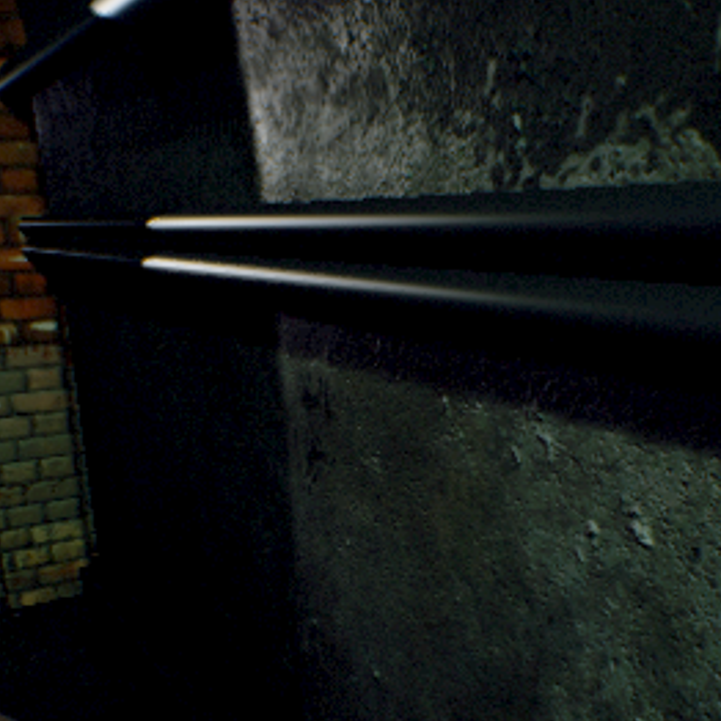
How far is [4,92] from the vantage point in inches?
132

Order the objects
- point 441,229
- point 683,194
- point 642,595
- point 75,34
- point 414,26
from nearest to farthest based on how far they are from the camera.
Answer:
point 683,194 < point 642,595 < point 441,229 < point 414,26 < point 75,34

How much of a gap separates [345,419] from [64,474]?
236 cm

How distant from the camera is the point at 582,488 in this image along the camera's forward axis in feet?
3.79

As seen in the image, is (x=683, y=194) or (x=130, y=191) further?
(x=130, y=191)

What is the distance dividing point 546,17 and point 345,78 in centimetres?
49

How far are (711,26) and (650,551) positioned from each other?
57cm

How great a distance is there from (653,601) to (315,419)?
2.99 ft

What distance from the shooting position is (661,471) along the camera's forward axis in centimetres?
104

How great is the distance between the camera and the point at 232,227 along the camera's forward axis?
1774mm

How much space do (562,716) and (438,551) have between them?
0.35m

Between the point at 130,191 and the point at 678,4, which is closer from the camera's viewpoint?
the point at 678,4

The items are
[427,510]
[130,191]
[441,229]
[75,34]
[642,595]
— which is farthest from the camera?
[130,191]

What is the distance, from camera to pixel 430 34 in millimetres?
1351

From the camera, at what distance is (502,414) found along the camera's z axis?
1288mm

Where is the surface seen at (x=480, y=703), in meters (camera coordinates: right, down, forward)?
(0.20, 0.58, 1.40)

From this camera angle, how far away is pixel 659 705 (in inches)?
41.6

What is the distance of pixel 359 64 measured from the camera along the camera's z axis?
60.1 inches

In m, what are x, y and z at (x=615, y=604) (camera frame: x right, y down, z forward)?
(0.33, 0.32, 1.12)

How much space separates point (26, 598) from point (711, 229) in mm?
3509

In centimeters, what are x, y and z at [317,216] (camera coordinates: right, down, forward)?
(-7, -22, 149)

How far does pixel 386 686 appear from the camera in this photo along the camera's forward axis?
167 cm
